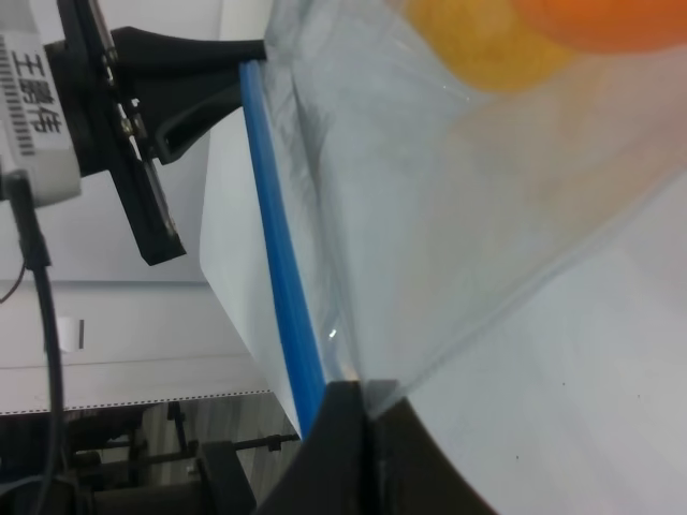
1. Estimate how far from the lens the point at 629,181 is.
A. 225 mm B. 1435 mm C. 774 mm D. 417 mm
A
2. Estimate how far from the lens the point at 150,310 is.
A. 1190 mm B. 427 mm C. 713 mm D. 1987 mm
A
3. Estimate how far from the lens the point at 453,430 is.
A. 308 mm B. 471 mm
A
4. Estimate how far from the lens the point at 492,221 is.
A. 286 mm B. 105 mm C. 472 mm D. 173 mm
A
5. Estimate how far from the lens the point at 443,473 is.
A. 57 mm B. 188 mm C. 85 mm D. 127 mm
C
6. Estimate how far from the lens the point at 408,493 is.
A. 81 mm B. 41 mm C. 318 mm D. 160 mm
A
